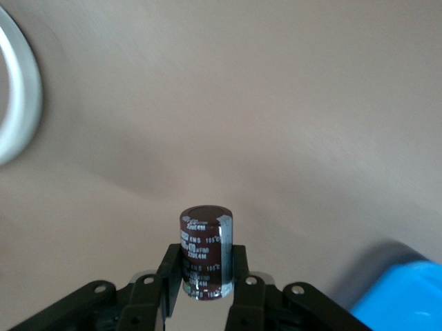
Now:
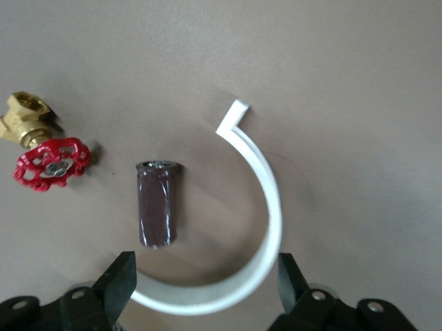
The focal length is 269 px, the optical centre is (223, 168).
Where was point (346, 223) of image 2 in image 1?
[96, 69]
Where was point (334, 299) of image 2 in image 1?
on the gripper
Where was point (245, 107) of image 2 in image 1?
out of view
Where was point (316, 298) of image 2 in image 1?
on the gripper
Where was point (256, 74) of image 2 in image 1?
out of view
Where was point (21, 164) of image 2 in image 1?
out of view
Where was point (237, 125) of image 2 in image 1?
out of view
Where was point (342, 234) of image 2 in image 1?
[96, 80]
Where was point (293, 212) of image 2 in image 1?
[50, 66]
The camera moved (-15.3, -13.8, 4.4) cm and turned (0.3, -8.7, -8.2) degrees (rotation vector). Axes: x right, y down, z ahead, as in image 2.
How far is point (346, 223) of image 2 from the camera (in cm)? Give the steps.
In image 1: (96, 69)
Lens distortion: small
Without the rotation = (96, 69) rotated by (-0.3, 8.7, 8.2) degrees = (157, 62)
Parallax in x = 157 − 346 = -189 px
Pixels from centre = 157 − 223 = -66 px
Depth = (focal length × move right − pixels from centre × move ahead) / parallax = (269 × (-15.3) − (-66) × 4.4) / (-189) = (-4115.7 − (-290.4)) / (-189) = -3825.3 / (-189) = 20.2 cm
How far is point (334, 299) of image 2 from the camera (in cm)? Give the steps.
In image 1: it moves with the camera, so can't triangulate
Depth ≈ 10.6 cm
